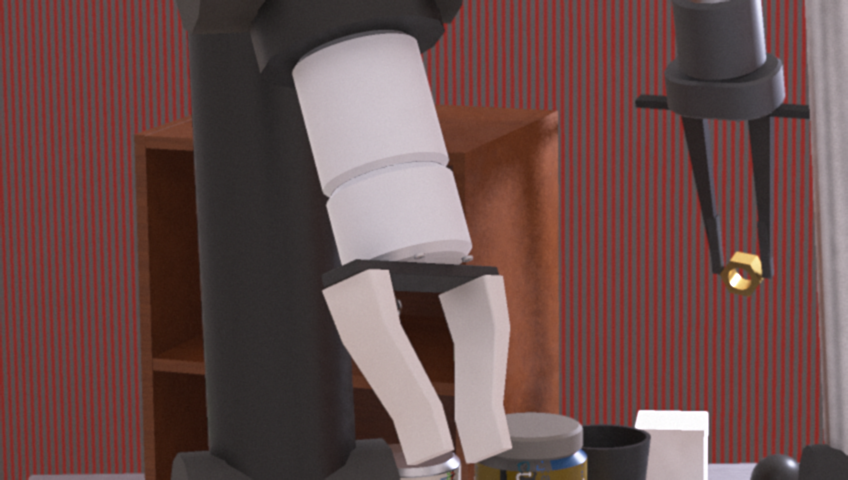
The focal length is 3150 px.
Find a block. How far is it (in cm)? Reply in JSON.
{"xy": [675, 444], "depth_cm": 227.1}
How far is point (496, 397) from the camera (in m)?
1.357
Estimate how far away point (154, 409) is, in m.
2.062
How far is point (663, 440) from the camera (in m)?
2.272
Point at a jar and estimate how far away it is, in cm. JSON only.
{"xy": [538, 450], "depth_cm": 188.8}
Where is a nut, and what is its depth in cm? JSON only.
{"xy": [736, 281], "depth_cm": 218.1}
